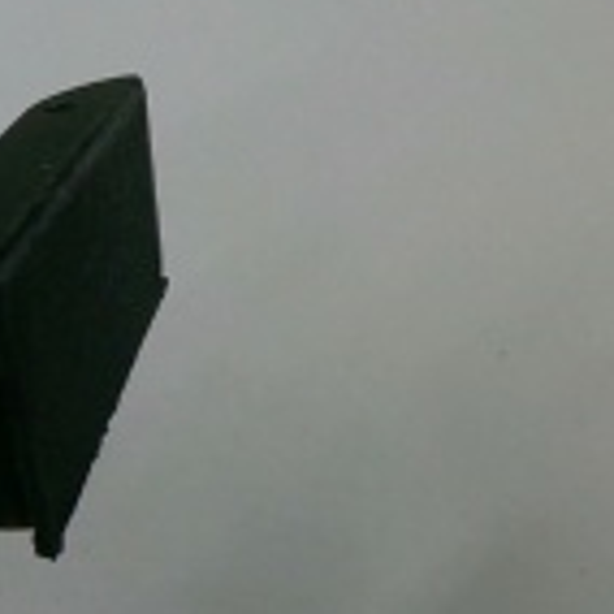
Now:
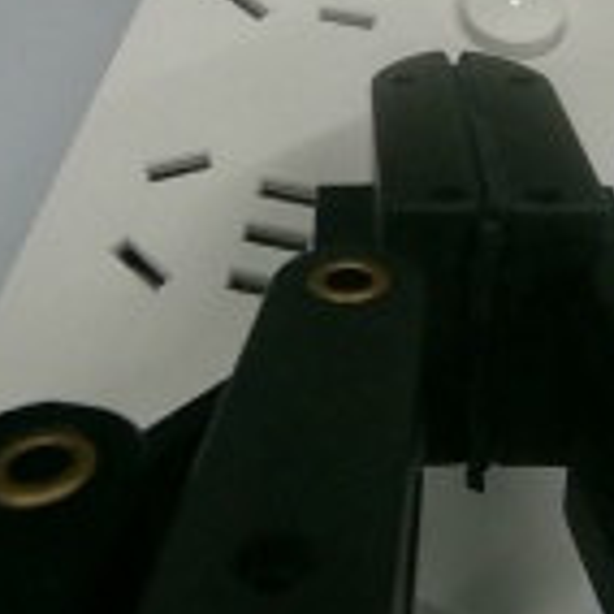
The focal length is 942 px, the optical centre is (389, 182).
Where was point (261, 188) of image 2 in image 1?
out of view
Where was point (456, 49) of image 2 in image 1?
out of view
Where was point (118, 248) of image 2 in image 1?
out of view
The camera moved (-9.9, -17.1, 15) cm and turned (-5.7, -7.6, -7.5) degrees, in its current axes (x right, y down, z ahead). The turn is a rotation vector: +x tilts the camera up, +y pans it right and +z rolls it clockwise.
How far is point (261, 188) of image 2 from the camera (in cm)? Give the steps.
Same point in image 1: out of view, so can't triangulate
Depth by eye: about 11.4 cm
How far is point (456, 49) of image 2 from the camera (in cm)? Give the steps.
Same point in image 1: out of view, so can't triangulate
Depth by eye: about 12.7 cm
